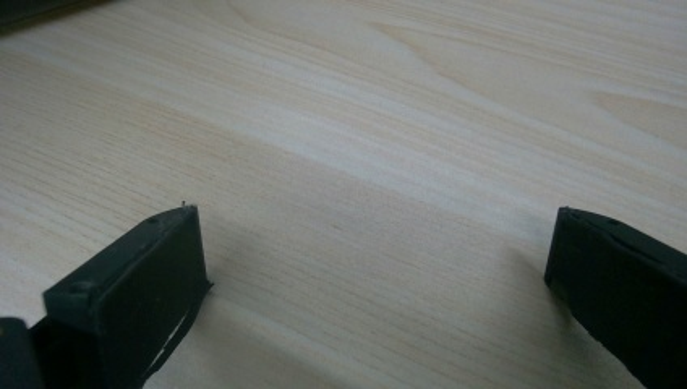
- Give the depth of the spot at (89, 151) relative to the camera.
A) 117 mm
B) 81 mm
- A)
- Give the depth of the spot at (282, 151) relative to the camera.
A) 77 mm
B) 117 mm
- B)
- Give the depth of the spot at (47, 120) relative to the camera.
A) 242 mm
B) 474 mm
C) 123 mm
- C)
